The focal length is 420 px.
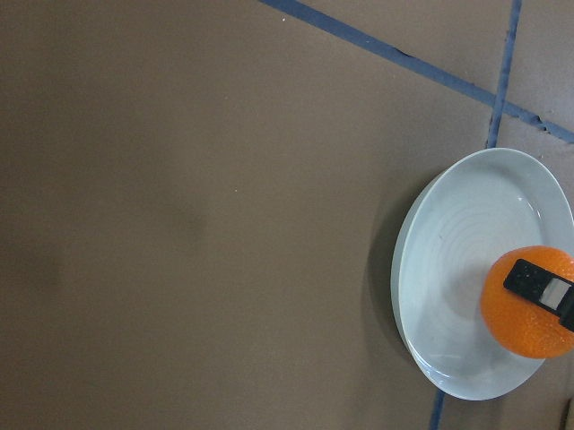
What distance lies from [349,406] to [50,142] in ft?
0.804

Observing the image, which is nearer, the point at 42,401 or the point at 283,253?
the point at 42,401

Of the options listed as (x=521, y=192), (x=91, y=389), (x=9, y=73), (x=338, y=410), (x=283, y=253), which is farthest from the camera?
(x=521, y=192)

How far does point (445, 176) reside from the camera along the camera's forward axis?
0.293 metres

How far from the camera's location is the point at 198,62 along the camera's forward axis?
0.758 feet

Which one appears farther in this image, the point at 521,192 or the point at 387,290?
the point at 521,192

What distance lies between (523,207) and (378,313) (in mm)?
159

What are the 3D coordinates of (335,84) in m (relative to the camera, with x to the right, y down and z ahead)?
(0.031, -0.085, 0.267)

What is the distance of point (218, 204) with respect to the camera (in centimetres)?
24.0

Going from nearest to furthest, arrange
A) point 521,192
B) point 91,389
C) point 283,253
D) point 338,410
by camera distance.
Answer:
point 91,389, point 283,253, point 338,410, point 521,192

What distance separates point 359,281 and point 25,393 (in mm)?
200

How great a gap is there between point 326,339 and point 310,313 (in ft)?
0.074

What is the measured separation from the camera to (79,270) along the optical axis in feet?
0.698

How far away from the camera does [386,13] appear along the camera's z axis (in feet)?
0.916

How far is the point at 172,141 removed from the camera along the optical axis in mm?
228

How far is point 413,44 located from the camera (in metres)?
0.290

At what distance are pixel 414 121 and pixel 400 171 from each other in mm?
37

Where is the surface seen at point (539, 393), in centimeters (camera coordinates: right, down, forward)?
(22.6, 15.8, 37.2)

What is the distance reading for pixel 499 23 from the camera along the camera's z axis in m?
0.323

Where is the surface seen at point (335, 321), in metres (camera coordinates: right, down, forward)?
(0.032, 0.069, 0.279)

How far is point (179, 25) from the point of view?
8.88 inches

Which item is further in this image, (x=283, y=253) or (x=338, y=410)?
(x=338, y=410)

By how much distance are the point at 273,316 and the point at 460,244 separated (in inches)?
6.21
